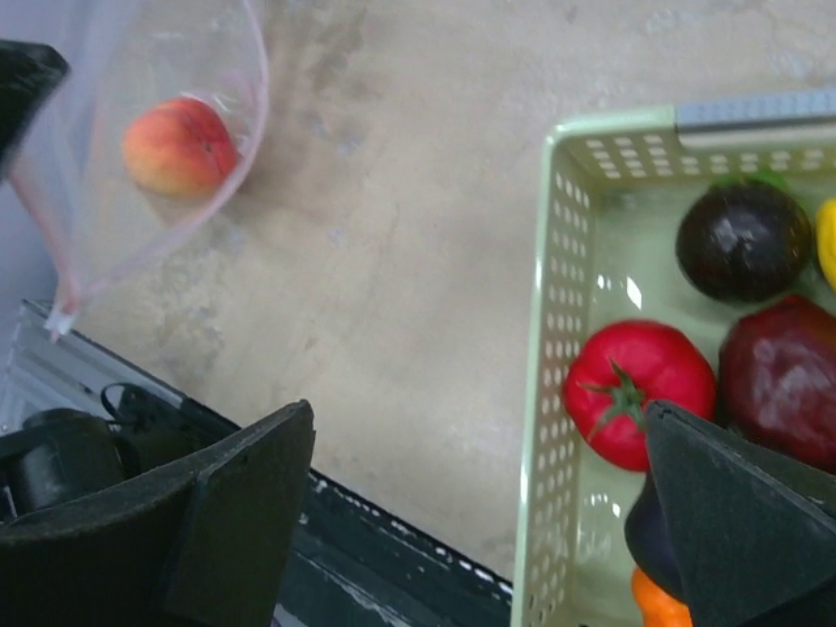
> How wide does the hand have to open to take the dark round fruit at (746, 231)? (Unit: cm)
6.0 centimetres
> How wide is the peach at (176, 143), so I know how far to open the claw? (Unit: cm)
7.6 centimetres
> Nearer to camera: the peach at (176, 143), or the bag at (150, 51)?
The peach
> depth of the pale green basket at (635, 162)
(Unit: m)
0.314 metres
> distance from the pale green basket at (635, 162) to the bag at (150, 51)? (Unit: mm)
500 millimetres
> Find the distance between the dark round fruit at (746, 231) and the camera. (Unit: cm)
27.1 centimetres
